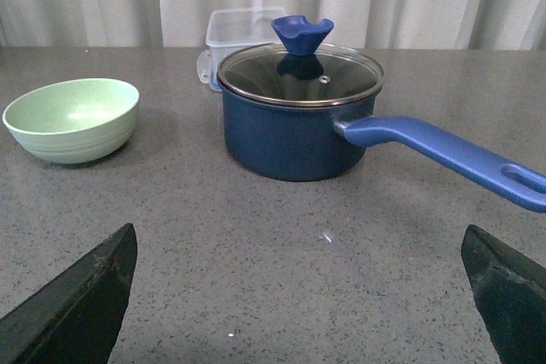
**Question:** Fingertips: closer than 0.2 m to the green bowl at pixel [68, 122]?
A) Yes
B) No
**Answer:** B

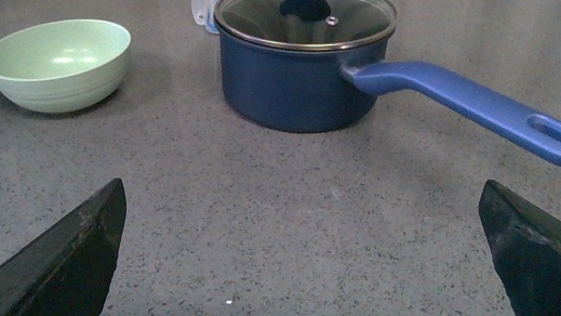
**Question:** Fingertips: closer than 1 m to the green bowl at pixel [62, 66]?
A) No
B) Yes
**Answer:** B

